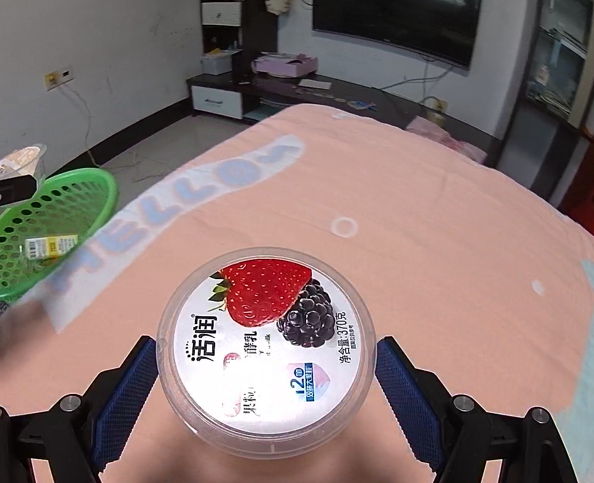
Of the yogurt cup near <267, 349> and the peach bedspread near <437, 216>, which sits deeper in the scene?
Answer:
The peach bedspread
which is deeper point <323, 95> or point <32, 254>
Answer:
Point <323, 95>
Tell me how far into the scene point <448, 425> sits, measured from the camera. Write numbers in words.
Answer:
Sixty-five millimetres
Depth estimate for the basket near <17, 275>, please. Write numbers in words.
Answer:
Three hundred fifty-one millimetres
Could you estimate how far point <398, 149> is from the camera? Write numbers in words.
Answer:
Four hundred twenty-three millimetres
